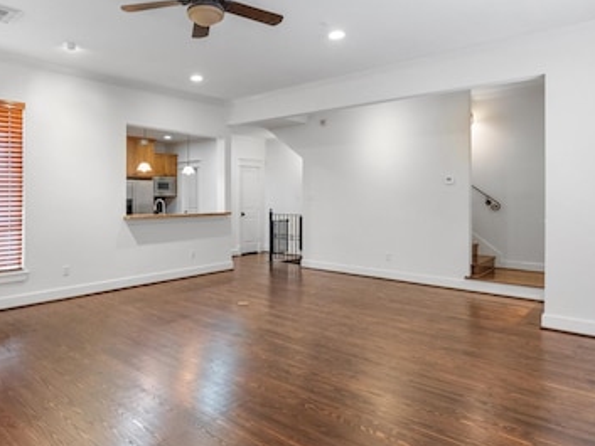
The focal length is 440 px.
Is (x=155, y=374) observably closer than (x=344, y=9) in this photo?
Yes

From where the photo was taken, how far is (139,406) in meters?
2.66

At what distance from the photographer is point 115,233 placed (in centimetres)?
584

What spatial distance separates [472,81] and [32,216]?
17.2 feet

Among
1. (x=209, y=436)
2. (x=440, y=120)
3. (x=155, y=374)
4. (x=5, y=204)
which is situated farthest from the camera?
(x=440, y=120)

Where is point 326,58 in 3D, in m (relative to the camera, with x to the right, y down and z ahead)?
(0.29, -1.90, 5.07)

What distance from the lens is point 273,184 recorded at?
1067 cm

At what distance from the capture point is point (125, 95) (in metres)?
5.86

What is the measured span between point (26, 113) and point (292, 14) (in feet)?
11.0

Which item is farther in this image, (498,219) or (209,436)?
(498,219)

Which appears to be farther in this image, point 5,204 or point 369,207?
point 369,207

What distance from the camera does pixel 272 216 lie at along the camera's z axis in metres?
9.75

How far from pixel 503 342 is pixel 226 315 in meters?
2.66

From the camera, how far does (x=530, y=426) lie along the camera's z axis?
2722 mm

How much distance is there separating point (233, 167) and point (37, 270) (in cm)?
548

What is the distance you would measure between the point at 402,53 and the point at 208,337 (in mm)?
3678

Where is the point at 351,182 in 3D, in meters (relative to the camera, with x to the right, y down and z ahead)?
(0.86, -0.71, 7.74)

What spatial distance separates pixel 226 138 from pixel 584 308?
5358mm

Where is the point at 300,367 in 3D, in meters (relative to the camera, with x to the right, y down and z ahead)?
(0.00, 1.10, 3.42)

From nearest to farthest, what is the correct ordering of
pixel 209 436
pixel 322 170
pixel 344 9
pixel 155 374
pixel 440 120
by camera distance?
pixel 209 436
pixel 155 374
pixel 344 9
pixel 440 120
pixel 322 170

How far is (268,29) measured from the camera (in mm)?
4076

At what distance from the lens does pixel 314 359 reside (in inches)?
142

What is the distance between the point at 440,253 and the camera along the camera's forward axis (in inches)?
271
